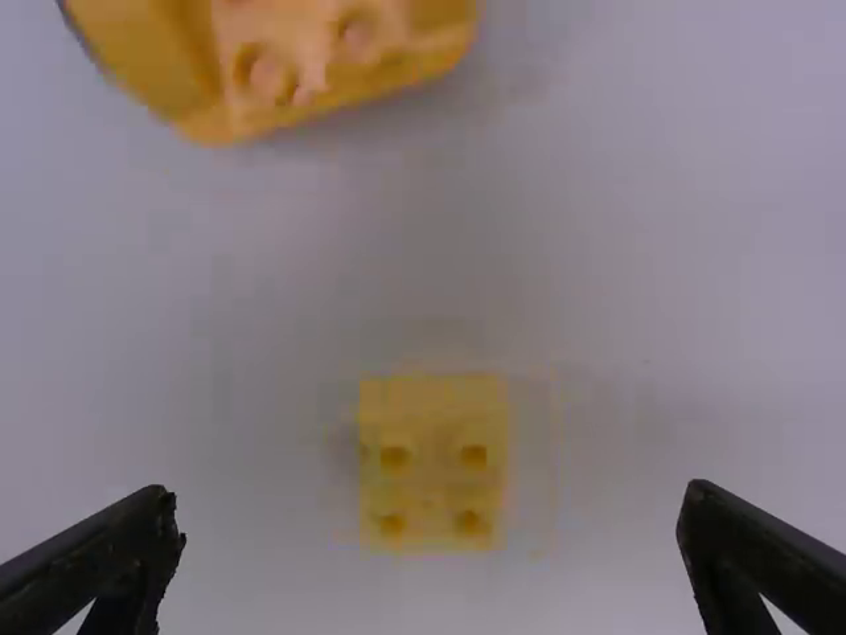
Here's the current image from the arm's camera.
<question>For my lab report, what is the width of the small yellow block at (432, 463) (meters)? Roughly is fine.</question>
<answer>0.03 metres</answer>
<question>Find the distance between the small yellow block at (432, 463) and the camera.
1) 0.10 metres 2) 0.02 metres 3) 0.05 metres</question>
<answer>1)</answer>
